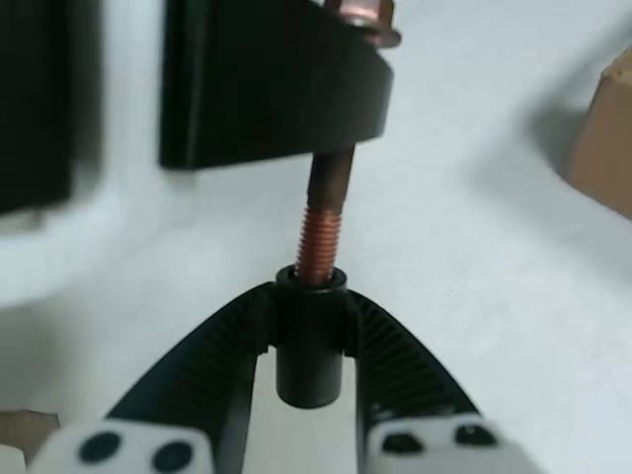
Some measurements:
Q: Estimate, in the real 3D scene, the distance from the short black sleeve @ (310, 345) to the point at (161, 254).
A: Close to 14.7 cm.
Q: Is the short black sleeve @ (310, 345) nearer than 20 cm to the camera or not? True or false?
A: true
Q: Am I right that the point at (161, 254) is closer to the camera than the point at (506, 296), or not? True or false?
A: false
